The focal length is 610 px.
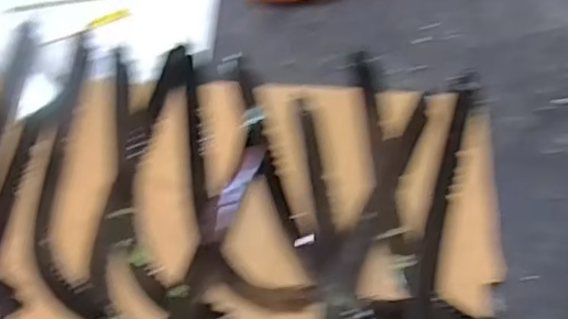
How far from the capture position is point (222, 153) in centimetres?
38.5

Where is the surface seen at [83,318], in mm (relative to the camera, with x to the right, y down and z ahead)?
(-113, 90, 340)

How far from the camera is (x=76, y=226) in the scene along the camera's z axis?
37.0cm

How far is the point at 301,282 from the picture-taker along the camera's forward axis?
0.34 meters

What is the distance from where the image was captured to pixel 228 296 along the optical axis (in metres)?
0.34

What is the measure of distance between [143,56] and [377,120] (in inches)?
6.66

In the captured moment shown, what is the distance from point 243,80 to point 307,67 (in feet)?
0.15

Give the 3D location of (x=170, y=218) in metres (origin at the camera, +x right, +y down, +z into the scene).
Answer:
(-0.068, 0.035, 0.363)

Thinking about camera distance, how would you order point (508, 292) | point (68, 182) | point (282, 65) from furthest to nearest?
point (282, 65) → point (68, 182) → point (508, 292)

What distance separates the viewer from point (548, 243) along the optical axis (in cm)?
34.5

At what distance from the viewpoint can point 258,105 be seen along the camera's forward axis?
403 mm

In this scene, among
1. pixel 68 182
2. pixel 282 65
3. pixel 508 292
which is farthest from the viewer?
pixel 282 65

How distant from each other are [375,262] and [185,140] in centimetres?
14.5

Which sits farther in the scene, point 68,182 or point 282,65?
point 282,65

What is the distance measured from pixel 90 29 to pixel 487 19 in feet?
0.94

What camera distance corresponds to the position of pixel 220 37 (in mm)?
445

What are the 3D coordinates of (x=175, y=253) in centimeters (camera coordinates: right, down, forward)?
(-6.3, 5.4, 35.0)

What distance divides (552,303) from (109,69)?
0.32 m

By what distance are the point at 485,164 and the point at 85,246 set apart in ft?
0.80

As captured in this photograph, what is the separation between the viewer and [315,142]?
0.39 meters

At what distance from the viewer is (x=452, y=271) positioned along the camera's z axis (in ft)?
1.11

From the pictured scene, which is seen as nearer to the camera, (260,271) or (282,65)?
(260,271)
